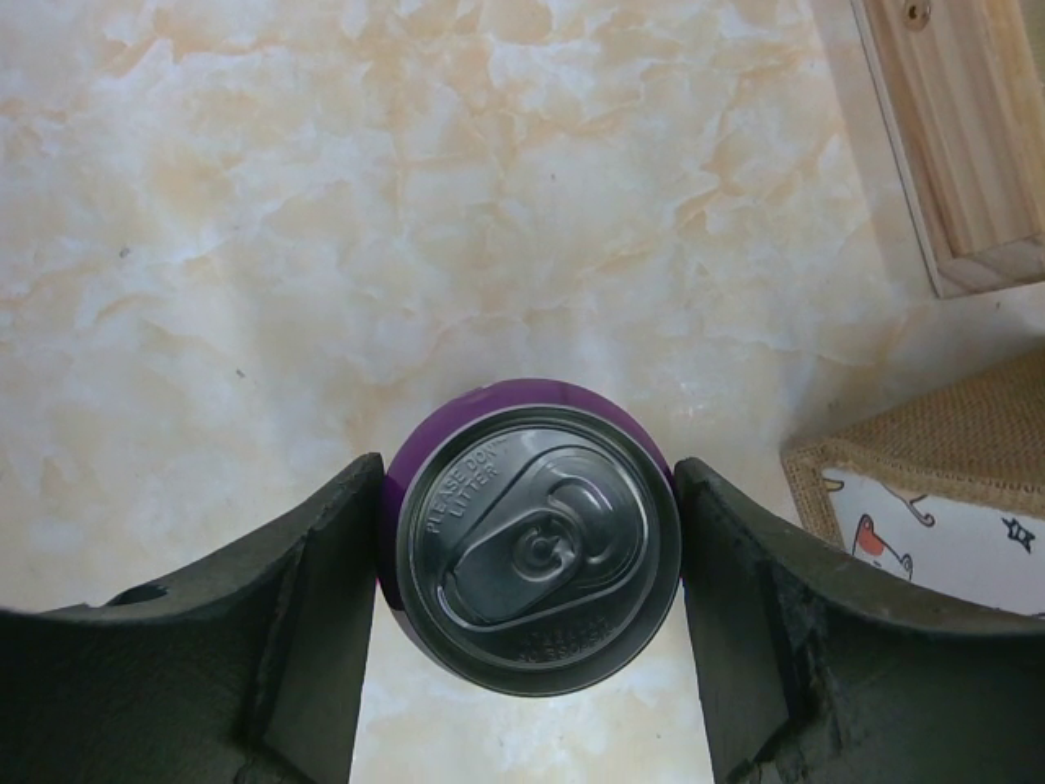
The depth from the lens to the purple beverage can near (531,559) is 12.0 cm.
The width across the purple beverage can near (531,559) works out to 5.9 cm.
